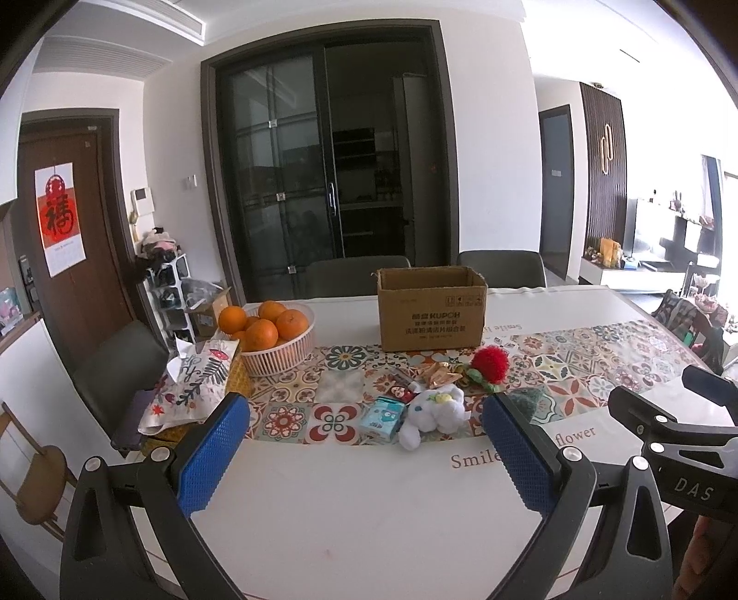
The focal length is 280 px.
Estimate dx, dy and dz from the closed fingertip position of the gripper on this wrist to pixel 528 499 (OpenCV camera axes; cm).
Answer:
(5.2, 2.4, -6.6)

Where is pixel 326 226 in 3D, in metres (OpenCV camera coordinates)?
(-0.253, -0.561, 1.749)

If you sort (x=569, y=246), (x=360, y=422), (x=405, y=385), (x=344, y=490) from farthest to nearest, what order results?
1. (x=569, y=246)
2. (x=405, y=385)
3. (x=360, y=422)
4. (x=344, y=490)

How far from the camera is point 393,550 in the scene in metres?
0.256

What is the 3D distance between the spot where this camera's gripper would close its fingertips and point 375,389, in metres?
0.419

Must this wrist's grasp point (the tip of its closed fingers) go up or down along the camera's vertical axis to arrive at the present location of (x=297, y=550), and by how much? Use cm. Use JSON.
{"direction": "down", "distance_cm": 26.3}

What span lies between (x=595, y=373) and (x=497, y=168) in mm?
1418

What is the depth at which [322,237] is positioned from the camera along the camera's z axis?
178.4 cm

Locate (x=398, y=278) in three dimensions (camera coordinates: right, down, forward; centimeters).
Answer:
(8.2, -8.9, 70.0)

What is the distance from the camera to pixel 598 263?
2083mm

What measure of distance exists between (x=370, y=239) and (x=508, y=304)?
1402 mm

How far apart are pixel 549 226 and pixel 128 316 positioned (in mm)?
4706

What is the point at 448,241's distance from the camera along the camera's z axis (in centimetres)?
170.3

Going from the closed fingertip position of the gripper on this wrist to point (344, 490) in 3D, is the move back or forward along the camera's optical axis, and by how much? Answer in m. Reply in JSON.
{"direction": "forward", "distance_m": 0.214}

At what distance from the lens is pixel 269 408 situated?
50.4cm

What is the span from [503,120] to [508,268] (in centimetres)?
109.5

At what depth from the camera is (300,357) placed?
0.620 meters

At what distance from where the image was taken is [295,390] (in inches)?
21.55

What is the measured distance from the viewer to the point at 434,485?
1.108 feet

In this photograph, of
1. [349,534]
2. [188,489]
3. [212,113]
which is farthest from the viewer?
[212,113]

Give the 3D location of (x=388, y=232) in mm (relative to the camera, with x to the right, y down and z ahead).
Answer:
(167, -591, 2007)

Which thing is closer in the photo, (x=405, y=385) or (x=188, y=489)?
(x=188, y=489)

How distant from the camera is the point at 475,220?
1582 mm

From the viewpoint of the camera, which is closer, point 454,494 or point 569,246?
point 454,494

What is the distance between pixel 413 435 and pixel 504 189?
1.636m

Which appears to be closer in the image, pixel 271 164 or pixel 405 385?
pixel 405 385

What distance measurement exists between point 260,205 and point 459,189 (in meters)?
1.270
